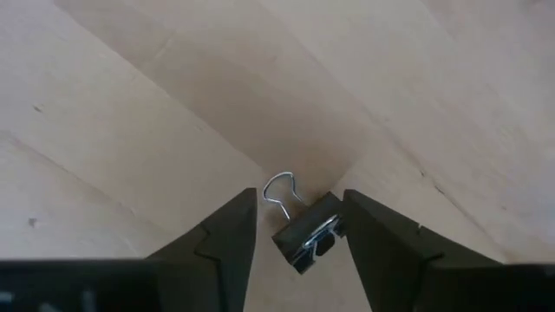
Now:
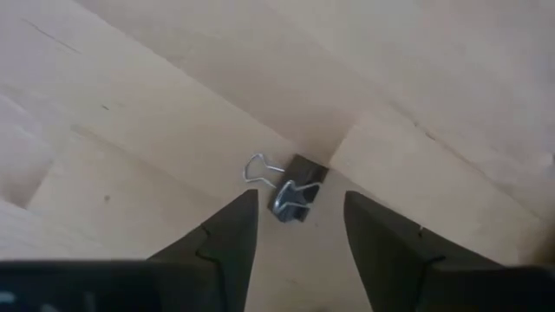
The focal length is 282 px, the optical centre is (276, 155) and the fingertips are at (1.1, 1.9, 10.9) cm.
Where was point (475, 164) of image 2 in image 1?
[483, 226]
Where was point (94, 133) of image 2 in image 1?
[19, 141]
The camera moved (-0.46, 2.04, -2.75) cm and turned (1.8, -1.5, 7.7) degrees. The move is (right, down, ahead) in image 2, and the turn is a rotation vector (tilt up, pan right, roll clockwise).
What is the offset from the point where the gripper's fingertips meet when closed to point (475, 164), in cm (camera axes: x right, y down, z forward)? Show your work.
Match in image 1: (483, 226)
Lens distortion: small
With the camera's turn undone = (483, 226) rotated by (-1.8, 1.5, -7.7) degrees = (505, 207)
Disparity in y = 207 - 164 = 43 px
Pixels from centre = 207 - 155 = 52 px
Depth = (focal length · move down - pixels from centre · move ahead) / disparity = (282 · 2.04 - 52 · (-2.75)) / 43 = (575.28 - (-143)) / 43 = 718.28 / 43 = 16.7 cm
Right of the camera ≈ 12.0 cm
Down from the camera ≈ 0.5 cm
From the fingertips = (right, down, depth) - fingertips = (12.0, 0.5, 16.7) - (1.1, 1.9, 10.9) = (10.9, -1.4, 5.8) cm
Would the fingertips close on that exact spot? no
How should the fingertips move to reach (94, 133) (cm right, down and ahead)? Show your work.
Match in image 1: (19, 141)
Lens distortion: small
With the camera's turn undone = (19, 141) rotated by (-1.8, 1.5, -7.7) degrees = (33, 183)
Disparity in x = 33 - 94 = -61 px
Pixels from centre = 33 - 276 = -243 px
Depth = (focal length · move right - pixels from centre · move ahead) / disparity = (282 · (-0.46) - (-243) · (-2.75)) / (-61) = (-129.72 - 668.25) / (-61) = -797.97 / (-61) = 13.1 cm
Right of the camera = (x - centre x) · depth / focal length = (94 - 276) · 13.1 / 282 = -8.5 cm
Down from the camera = (y - centre y) · depth / focal length = (133 - 155) · 13.1 / 282 = -1.0 cm
From the fingertips = (right, down, depth) - fingertips = (-8.5, -1.0, 13.1) - (1.1, 1.9, 10.9) = (-9.6, -2.9, 2.2) cm
Would the fingertips close on that exact spot? no
